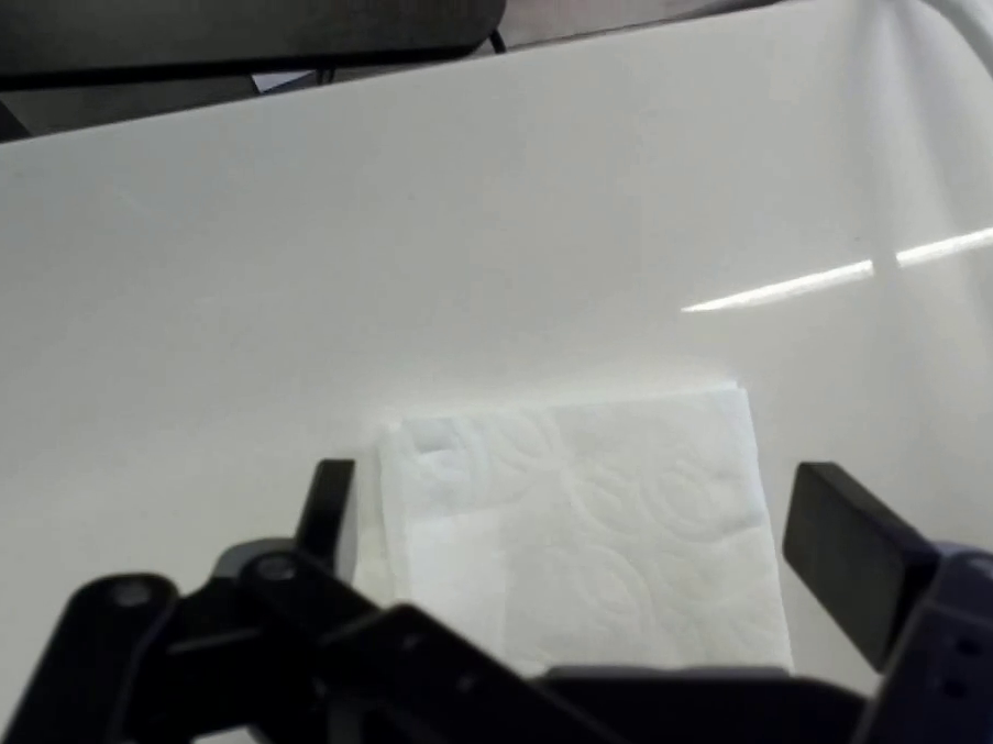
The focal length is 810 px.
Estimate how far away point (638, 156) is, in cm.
25.5
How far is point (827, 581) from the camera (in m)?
0.14
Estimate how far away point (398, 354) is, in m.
0.24
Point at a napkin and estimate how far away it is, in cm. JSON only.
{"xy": [621, 515], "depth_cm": 25.3}
